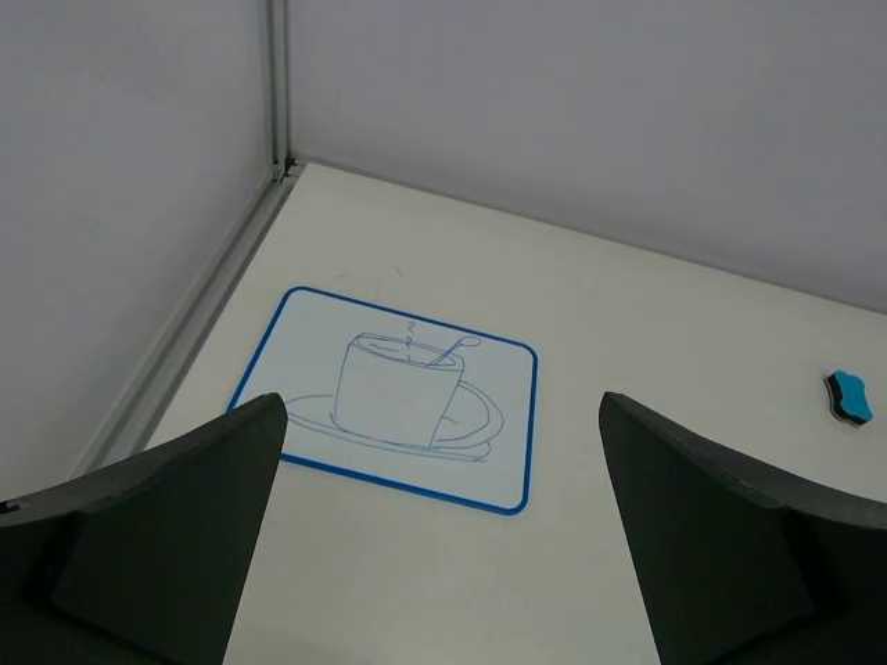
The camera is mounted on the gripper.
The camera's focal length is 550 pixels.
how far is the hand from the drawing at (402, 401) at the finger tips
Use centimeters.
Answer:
41.5 centimeters.
